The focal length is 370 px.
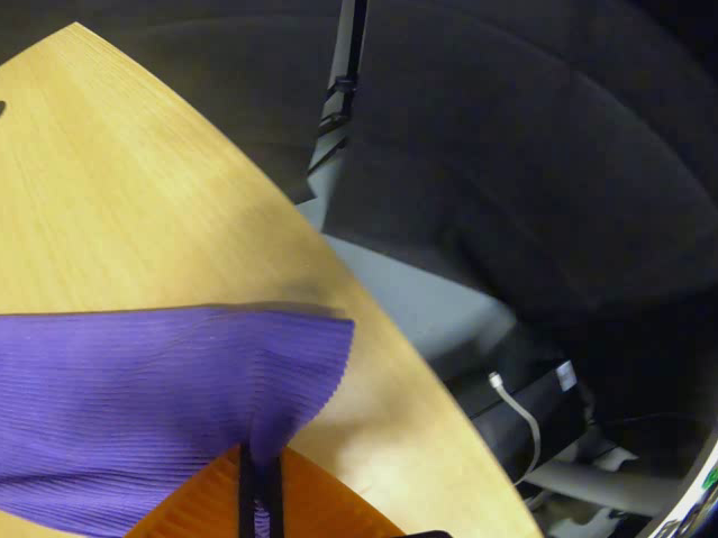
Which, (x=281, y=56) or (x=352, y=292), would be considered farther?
(x=281, y=56)

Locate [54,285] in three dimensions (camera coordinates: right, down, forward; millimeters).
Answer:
(-147, 6, 131)

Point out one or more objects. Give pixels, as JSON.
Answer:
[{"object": "cable", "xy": [521, 413]}]

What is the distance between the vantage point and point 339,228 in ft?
2.135

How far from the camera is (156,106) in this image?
6.88 inches

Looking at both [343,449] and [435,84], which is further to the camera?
[435,84]

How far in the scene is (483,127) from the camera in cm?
45.8

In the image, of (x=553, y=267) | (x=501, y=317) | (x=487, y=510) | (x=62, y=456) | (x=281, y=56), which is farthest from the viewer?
(x=501, y=317)

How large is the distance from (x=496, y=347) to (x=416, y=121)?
43.8cm

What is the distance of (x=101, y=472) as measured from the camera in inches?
4.16

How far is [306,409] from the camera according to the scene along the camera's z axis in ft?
0.437

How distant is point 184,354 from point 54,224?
0.375ft

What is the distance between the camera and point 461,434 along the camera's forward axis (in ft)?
0.486

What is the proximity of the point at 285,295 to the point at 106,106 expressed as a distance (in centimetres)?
18.9

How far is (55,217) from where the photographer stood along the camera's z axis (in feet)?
0.468

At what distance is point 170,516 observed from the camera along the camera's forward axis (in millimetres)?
69

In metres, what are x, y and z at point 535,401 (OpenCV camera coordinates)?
(0.316, 0.230, 0.521)

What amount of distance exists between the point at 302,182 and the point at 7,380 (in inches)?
22.40
